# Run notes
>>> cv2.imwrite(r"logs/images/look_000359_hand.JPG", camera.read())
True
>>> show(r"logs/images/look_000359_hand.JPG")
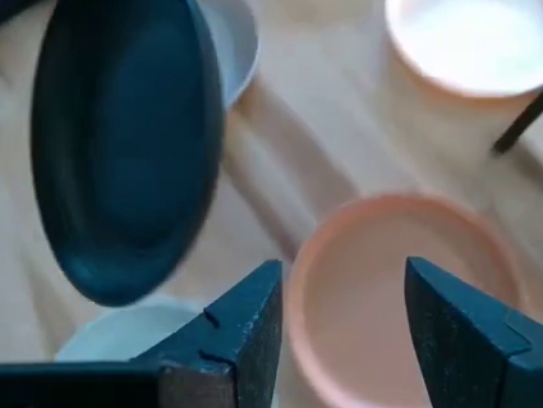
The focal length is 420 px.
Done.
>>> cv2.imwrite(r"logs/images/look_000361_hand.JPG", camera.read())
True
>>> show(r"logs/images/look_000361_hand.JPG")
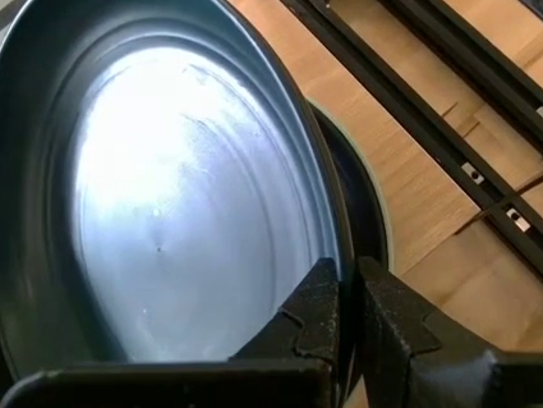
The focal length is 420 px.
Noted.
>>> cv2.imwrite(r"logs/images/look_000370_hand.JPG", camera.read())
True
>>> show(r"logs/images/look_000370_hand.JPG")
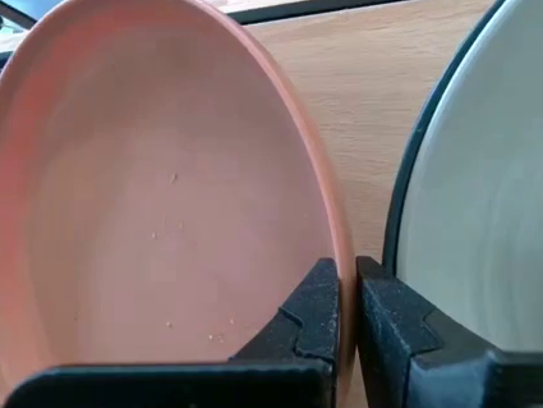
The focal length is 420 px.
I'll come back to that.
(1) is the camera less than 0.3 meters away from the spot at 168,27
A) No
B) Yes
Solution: B
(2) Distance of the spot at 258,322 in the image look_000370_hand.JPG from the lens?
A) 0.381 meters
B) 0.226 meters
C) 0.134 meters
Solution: C
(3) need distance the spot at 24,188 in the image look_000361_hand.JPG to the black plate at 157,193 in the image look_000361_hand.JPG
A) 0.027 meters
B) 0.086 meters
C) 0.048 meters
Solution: B
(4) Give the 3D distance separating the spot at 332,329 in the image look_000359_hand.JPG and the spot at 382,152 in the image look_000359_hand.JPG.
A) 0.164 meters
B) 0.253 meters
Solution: A
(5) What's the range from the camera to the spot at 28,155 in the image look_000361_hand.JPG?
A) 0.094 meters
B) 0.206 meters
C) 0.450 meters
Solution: B
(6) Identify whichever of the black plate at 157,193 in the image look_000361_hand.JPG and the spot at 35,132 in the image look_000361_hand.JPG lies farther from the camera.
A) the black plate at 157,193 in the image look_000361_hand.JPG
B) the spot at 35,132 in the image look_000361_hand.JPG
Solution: B
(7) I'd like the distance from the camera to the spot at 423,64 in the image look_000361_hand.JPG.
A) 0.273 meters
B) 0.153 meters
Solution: A
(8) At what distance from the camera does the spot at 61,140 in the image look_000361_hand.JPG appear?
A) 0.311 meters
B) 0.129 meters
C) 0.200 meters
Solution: C
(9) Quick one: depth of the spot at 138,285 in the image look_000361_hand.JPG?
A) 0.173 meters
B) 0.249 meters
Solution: A
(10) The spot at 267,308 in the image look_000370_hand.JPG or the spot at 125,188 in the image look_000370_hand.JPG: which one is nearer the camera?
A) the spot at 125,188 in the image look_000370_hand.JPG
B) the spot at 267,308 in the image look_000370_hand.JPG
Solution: B
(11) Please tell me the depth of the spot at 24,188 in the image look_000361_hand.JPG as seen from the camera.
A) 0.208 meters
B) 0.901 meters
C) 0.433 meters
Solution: A
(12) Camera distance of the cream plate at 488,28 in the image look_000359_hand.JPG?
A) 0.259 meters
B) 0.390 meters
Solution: B
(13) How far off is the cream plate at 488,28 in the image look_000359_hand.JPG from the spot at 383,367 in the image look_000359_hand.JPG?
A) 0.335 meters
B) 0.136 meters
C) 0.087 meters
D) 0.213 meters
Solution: A
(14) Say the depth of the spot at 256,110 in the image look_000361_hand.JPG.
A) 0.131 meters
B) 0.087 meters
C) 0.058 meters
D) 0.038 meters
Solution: A
